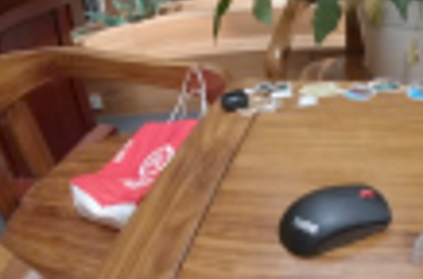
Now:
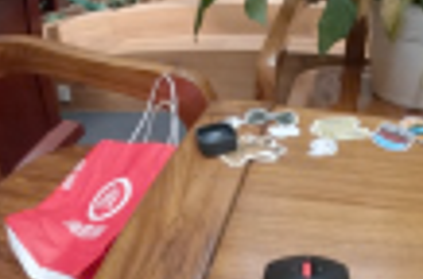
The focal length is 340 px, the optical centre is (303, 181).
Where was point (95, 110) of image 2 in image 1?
[126, 114]
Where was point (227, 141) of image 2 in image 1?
[241, 102]
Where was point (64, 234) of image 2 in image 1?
[120, 187]
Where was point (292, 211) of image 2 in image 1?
[283, 135]
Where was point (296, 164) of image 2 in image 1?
[288, 112]
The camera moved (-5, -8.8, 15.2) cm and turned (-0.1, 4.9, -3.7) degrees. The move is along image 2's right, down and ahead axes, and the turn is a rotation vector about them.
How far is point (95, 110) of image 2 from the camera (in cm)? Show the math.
In image 1: (126, 114)
Lens distortion: too large to triangulate
Depth ~ 158.6 cm
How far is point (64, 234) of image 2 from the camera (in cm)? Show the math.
In image 1: (120, 187)
Lens distortion: too large to triangulate
Depth ~ 38.4 cm
